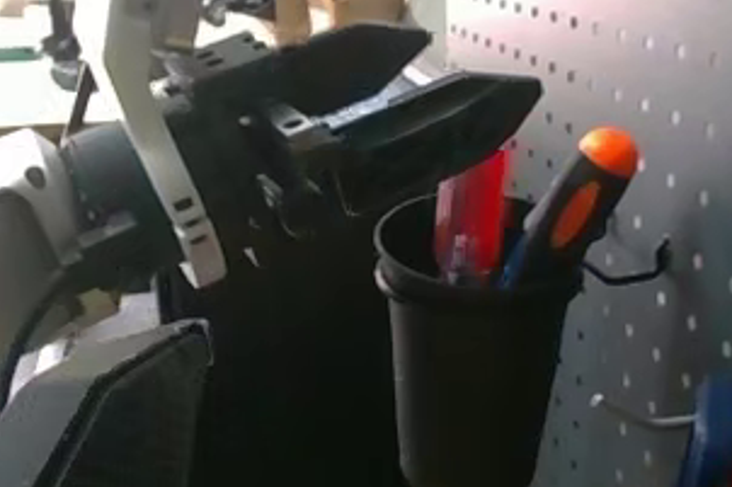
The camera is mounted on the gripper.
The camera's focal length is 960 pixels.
- Tell me the width of the red-handled screwdriver at (x=580, y=199) in the real world. Use mm. Roughly is fine.
- 25 mm.
- How much does the red-handled screwdriver at (x=580, y=199) measure along its longest side? Use mm. Roughly is fine.
- 70 mm.
